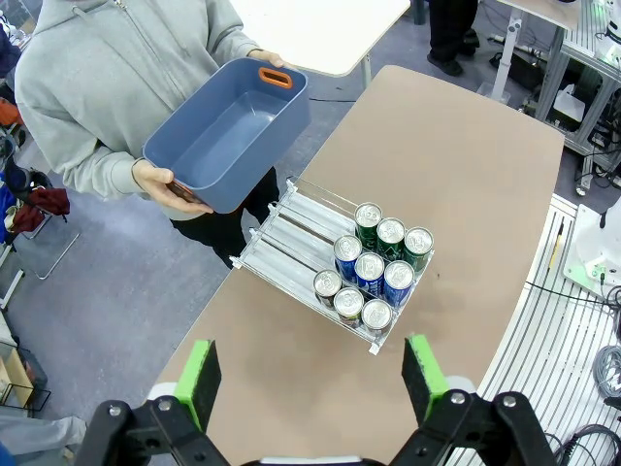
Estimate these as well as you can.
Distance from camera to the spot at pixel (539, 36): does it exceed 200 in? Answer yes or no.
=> No
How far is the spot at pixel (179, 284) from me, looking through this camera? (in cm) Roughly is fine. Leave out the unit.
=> 179
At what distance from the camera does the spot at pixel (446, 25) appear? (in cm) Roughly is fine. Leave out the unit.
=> 184
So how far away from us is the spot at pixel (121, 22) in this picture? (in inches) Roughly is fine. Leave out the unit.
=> 18
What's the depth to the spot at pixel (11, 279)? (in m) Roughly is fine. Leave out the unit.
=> 2.05
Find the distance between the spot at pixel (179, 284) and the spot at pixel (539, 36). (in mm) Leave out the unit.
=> 3329
